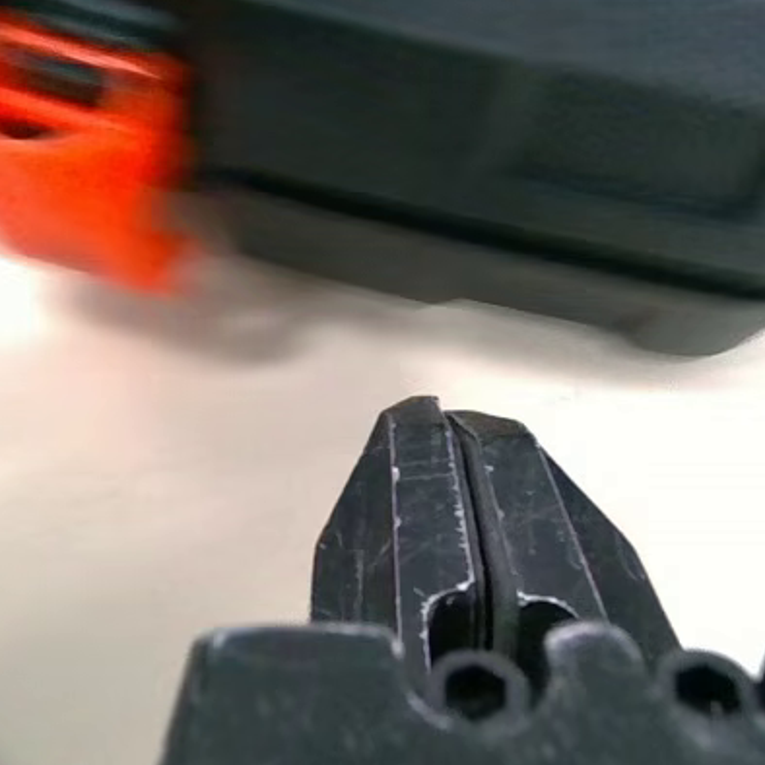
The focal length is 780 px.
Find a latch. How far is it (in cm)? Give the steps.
Pixel: (43, 136)
Endpoints: (4, 247), (64, 34)
Size in the image = √((64 - 4)² + (247 - 34)²) = 221 px
Real size ≈ 3.2 cm
Depth = focal length × real size / size in the image = 780 × 3.2 / 221 = 11.3 cm
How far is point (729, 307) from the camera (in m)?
0.12
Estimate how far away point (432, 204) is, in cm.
12.2
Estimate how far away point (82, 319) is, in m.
0.13
